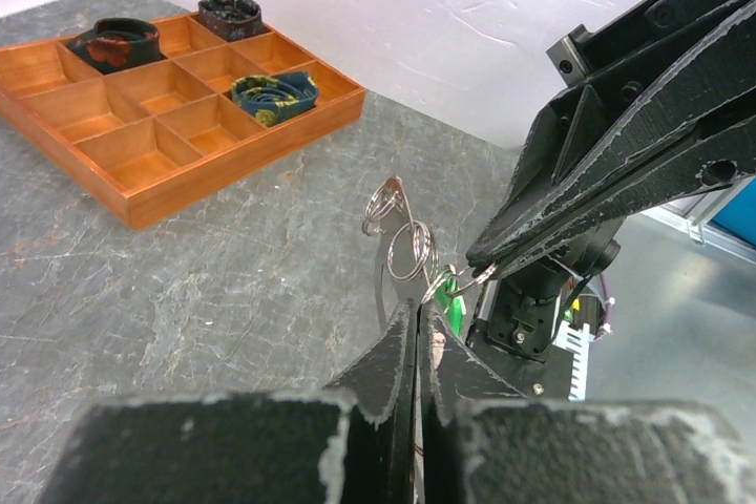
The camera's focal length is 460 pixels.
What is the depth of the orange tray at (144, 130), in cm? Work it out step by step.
Actual size: about 37.2 cm
Edges: (33, 144), (358, 85)
Size in the image = sqrt((358 - 33)^2 + (144 - 85)^2) = 330 px
Distance from the camera = focal length * actual size / size in the image = 460 * 37.2 / 330 = 51.9 cm
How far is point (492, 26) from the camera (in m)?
0.642
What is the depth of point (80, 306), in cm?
37.8
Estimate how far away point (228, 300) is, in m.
0.419
